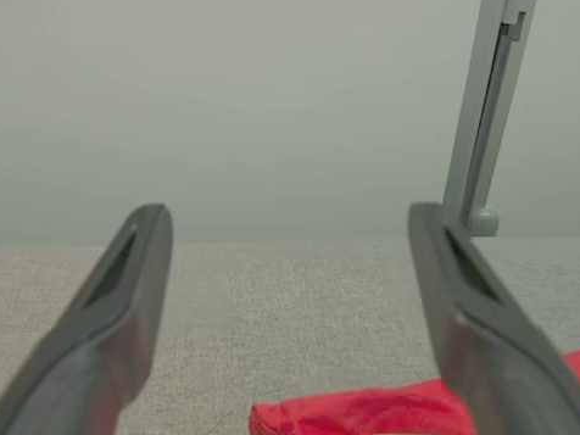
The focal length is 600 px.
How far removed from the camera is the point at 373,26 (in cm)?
64.5

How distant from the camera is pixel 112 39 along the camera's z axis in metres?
0.615

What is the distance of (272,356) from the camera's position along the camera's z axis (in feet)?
1.151

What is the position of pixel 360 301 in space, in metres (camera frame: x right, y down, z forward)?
(0.046, 0.054, 0.402)

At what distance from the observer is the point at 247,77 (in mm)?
657

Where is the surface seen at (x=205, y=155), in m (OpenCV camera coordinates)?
(-0.099, -0.072, 0.700)

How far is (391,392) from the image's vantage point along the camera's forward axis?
25.6 cm

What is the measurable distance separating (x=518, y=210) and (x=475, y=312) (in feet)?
2.566

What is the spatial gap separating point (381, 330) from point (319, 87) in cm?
37.1

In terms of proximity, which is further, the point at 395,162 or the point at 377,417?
the point at 395,162

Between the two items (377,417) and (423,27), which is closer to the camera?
(377,417)

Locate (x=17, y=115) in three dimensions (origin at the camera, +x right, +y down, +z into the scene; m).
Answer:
(-0.294, -0.110, 0.644)

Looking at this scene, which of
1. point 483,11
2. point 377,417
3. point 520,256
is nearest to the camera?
point 377,417

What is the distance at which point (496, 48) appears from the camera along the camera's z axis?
27.03 inches

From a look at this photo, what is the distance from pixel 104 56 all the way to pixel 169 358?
15.44 inches

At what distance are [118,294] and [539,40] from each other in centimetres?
71.5

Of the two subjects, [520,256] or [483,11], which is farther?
[483,11]

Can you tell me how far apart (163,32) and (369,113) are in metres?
0.253

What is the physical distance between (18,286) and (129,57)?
0.305 m

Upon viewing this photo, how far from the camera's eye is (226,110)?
2.209 ft

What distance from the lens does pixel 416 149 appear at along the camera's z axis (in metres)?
0.734

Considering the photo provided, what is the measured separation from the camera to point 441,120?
71.8 centimetres

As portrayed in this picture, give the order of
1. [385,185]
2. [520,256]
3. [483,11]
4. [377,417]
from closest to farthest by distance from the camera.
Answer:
[377,417]
[520,256]
[483,11]
[385,185]
